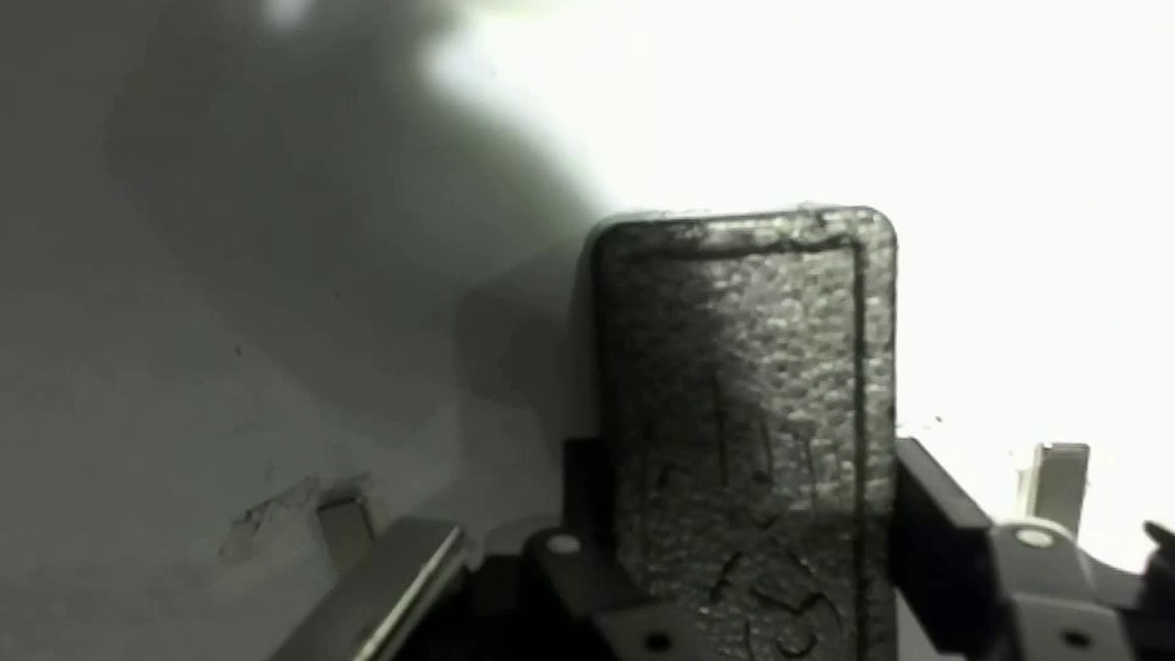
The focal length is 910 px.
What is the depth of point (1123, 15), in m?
0.173
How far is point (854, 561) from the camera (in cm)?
14.9
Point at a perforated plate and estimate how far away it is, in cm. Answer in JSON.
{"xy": [741, 299], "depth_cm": 14.9}
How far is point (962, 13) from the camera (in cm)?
17.4
